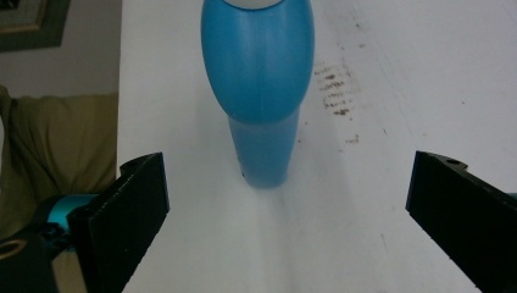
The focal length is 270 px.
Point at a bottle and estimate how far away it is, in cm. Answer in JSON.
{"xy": [257, 32], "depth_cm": 10.6}
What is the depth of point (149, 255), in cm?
23.6
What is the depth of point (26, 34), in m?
1.26
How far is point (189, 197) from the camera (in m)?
0.25
